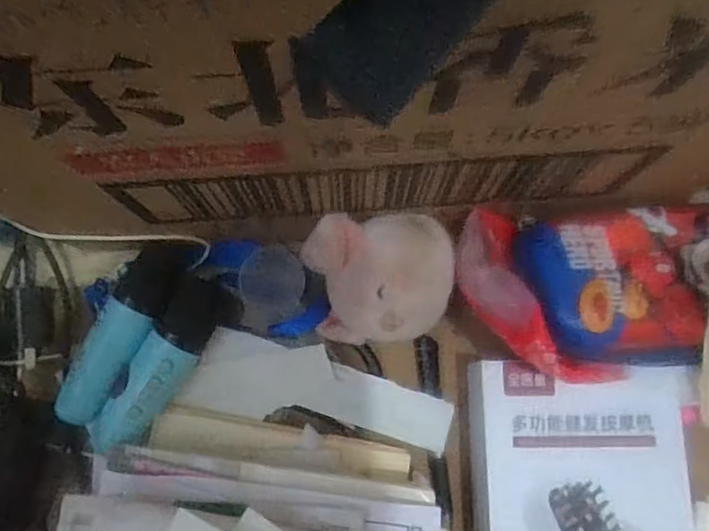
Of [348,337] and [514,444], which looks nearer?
[514,444]

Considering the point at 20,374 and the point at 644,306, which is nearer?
the point at 644,306

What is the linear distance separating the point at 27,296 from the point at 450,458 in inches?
12.52

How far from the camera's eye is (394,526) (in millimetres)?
354

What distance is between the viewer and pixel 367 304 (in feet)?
1.237

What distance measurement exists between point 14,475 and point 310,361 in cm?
21.6

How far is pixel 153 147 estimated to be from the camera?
0.838 feet

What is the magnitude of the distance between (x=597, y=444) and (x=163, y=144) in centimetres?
31.5

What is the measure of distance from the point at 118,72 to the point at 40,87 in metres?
0.029

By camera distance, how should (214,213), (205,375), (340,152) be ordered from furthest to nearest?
(205,375) → (214,213) → (340,152)

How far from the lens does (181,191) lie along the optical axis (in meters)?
0.321

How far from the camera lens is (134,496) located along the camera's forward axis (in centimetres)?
36.4

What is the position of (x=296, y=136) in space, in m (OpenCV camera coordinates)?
(-0.025, -0.055, 0.256)

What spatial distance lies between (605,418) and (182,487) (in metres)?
0.271

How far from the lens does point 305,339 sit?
41.9cm

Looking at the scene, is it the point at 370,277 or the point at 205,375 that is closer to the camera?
the point at 370,277

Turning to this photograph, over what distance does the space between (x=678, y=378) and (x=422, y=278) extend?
0.616 feet

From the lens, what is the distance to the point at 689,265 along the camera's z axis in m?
0.375

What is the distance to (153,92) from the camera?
20.8 cm

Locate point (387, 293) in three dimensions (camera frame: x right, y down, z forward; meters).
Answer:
(0.020, 0.017, 0.369)

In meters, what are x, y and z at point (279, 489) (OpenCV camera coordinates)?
(-0.046, 0.138, 0.368)

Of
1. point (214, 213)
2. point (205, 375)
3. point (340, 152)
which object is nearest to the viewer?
point (340, 152)

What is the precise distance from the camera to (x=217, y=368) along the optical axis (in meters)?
0.418
